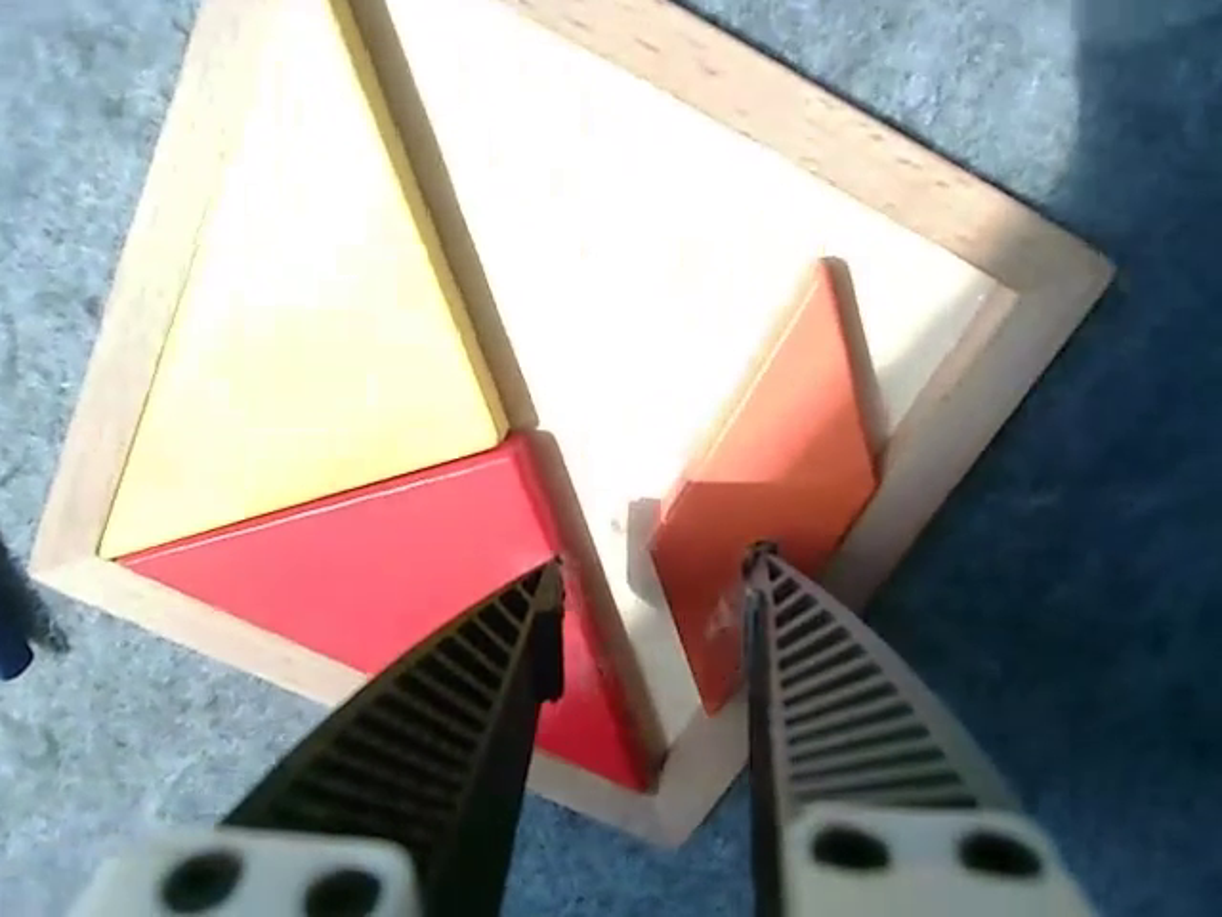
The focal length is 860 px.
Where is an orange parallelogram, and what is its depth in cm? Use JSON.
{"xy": [774, 480], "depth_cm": 13.0}
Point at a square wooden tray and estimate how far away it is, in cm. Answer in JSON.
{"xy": [1041, 287], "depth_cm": 11.6}
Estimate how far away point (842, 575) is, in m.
0.13
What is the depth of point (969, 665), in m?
0.15
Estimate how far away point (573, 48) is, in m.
0.11
